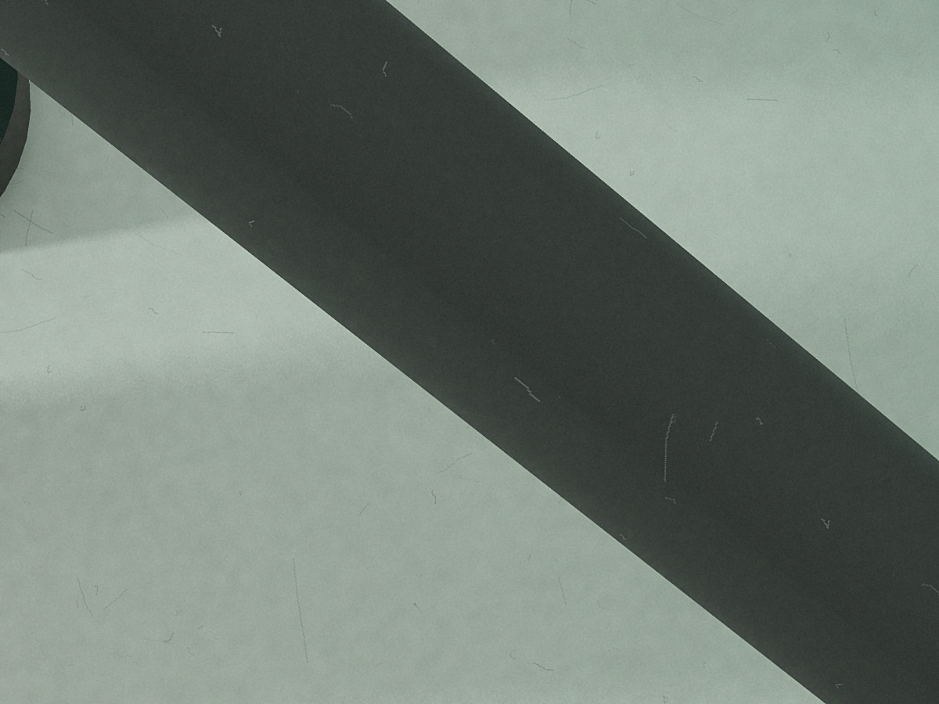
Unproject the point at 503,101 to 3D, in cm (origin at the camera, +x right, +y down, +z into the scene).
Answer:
(0.6, -4.6, 62.6)

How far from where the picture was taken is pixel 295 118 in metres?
0.596

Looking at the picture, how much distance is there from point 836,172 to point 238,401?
0.168 metres

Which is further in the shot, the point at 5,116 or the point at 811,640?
the point at 5,116

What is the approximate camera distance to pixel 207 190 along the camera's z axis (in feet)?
1.988

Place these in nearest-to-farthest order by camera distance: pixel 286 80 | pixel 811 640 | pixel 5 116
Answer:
1. pixel 286 80
2. pixel 811 640
3. pixel 5 116

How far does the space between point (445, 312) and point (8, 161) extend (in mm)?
296

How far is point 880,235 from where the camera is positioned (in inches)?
35.29

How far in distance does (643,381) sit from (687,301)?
18mm

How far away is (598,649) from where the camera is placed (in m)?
0.871

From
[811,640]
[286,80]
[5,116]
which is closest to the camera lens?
[286,80]

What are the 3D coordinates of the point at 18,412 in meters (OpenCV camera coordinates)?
(-0.116, 0.016, 0.885)

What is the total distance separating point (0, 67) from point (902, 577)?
0.320m

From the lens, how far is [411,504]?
2.886ft

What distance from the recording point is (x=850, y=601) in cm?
64.8

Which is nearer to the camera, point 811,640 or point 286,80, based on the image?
point 286,80

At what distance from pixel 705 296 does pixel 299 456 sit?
0.869ft

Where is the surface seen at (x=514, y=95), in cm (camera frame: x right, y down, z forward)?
(1.2, -6.8, 90.5)

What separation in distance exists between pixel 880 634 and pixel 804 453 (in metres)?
0.040

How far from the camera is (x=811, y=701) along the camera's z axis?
868mm

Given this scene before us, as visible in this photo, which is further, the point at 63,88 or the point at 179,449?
the point at 179,449

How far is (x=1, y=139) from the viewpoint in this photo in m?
0.869

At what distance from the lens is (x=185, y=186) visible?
0.609 m
